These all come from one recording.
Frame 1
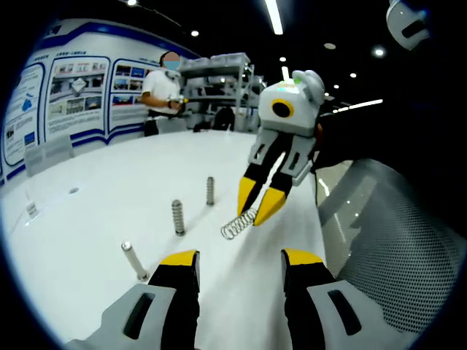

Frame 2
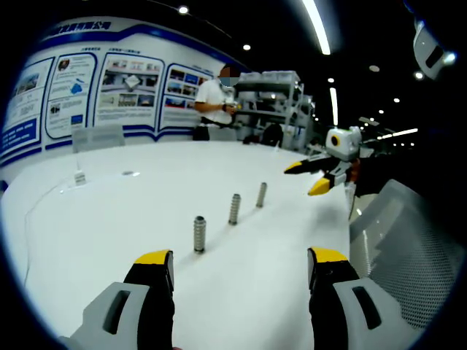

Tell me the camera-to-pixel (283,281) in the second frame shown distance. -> The depth is 6.4 in.
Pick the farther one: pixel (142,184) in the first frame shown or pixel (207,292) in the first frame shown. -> It's pixel (142,184) in the first frame shown.
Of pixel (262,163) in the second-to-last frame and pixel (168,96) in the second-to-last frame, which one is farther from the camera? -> Pixel (168,96) in the second-to-last frame is the more distant one.
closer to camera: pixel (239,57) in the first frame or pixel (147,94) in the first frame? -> pixel (147,94) in the first frame
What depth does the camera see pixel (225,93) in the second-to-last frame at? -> Roughly 89.1 in from the viewpoint.
